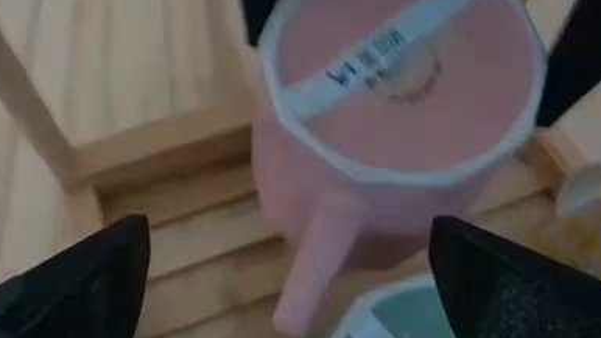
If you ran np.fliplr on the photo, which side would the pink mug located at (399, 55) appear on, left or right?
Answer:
left
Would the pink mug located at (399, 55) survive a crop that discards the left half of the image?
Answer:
yes
